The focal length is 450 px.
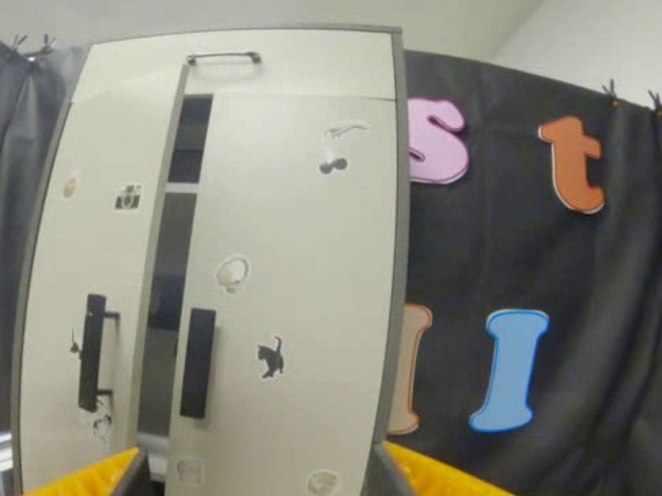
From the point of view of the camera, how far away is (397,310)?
0.52 metres

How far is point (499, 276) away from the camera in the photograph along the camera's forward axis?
2.922 feet

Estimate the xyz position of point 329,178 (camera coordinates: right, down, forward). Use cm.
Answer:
(0.0, -9.9, 54.2)

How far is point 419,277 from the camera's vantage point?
0.88m

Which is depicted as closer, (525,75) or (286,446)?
(286,446)

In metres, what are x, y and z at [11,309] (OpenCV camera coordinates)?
(-0.755, 0.160, 0.827)

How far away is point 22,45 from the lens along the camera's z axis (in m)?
0.94

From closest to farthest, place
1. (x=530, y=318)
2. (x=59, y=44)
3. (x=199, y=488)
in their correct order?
(x=199, y=488), (x=530, y=318), (x=59, y=44)

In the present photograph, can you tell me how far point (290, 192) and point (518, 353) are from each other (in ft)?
2.17

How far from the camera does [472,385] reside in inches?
33.71

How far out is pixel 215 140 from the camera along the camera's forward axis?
551mm

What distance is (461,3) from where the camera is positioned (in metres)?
1.91

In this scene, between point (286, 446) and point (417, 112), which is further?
point (417, 112)

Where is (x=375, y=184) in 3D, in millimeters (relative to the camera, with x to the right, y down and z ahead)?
(58, -91, 543)

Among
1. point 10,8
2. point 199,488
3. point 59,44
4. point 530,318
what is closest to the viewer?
point 199,488

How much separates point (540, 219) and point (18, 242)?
1228mm

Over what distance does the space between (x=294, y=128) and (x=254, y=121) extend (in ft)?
0.18

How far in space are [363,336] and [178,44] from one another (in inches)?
22.75

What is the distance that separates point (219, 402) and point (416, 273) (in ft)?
1.74

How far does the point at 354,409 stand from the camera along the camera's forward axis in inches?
19.19

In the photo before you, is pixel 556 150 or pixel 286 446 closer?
pixel 286 446

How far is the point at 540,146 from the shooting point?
0.95 metres

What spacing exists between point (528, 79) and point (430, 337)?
788 millimetres
